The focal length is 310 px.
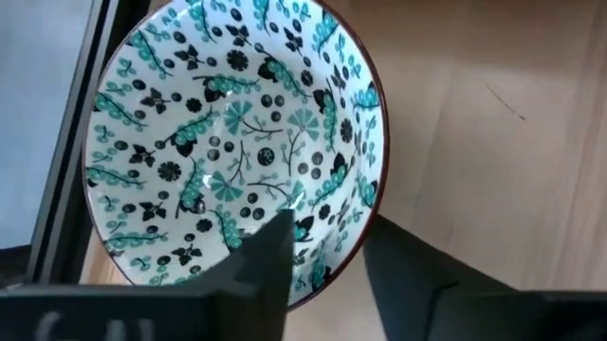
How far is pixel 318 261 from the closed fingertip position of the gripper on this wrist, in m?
0.016

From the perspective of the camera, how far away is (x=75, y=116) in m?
0.191

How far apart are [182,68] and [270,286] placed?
0.104 metres

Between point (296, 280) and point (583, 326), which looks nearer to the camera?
point (583, 326)

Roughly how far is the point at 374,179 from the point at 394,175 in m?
0.065

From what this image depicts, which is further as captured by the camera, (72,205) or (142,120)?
(72,205)

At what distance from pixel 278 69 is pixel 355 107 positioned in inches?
1.74

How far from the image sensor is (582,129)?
0.122 metres

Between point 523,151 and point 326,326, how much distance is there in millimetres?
121

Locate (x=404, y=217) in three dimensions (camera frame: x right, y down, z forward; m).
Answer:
(0.045, 0.020, 0.139)

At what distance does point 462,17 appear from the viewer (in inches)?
5.51

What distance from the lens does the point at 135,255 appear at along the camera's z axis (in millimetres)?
119

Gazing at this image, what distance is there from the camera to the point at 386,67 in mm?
151

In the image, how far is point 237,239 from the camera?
138 mm

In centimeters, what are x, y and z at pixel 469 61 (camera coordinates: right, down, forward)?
(7.4, -5.1, 13.8)

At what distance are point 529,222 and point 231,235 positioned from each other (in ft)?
0.414

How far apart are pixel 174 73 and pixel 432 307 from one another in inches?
4.93

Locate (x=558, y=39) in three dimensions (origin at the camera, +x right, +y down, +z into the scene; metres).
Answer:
(0.106, -0.056, 0.127)

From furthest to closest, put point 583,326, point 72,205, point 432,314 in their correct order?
point 72,205, point 432,314, point 583,326

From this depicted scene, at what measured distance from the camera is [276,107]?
0.138 metres

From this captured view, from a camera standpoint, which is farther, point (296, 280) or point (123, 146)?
point (123, 146)

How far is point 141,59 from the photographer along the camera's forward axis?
0.120 meters

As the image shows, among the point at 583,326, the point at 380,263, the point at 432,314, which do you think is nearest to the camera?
the point at 583,326

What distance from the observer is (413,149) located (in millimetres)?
144

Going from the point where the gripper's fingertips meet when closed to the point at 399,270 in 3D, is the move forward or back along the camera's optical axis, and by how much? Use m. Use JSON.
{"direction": "back", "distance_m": 0.034}

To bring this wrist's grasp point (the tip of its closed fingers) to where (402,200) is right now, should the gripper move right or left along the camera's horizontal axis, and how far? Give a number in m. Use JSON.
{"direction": "right", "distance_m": 0.035}

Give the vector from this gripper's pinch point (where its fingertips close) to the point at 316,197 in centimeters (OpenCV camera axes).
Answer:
(-0.6, -0.9, 2.0)
